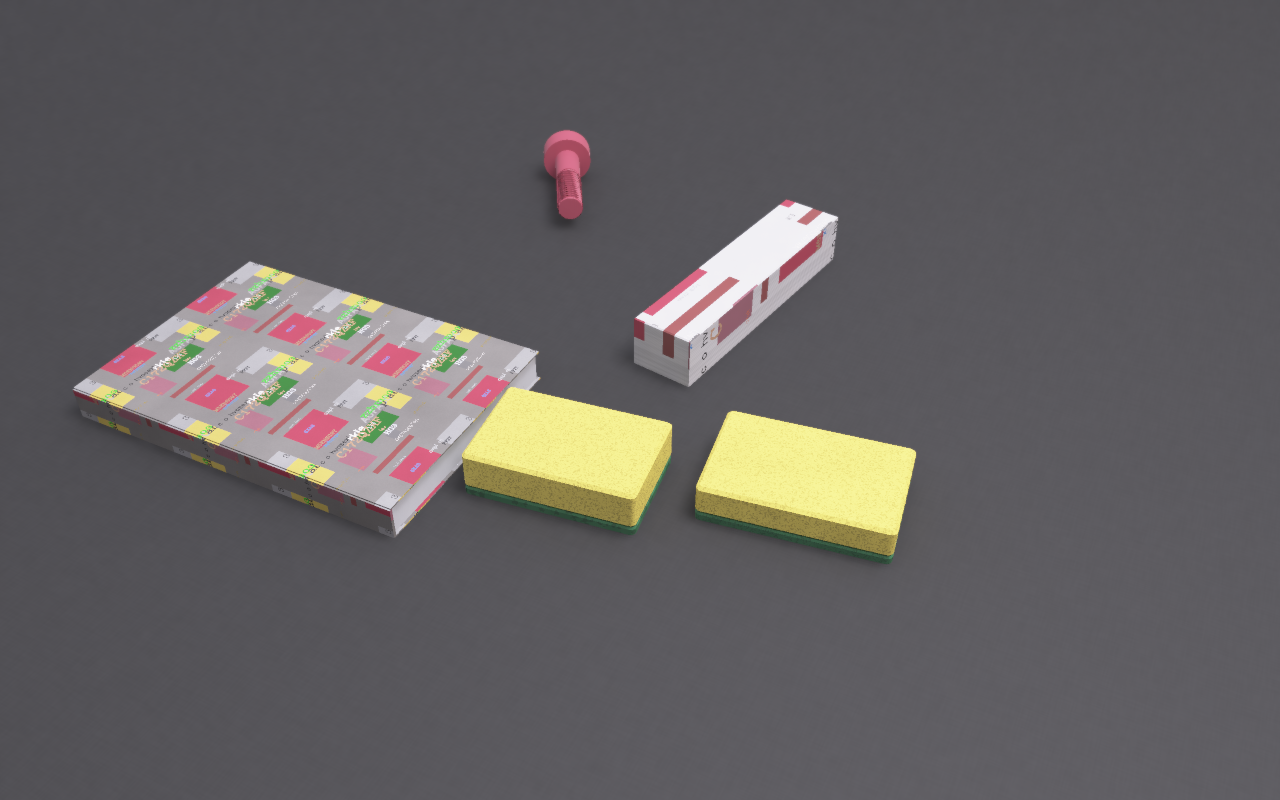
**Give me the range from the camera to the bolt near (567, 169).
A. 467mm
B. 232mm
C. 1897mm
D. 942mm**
D. 942mm

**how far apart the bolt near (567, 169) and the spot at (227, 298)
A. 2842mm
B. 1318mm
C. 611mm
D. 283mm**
D. 283mm

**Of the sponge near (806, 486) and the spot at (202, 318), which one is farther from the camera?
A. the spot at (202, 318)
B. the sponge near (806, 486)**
A. the spot at (202, 318)

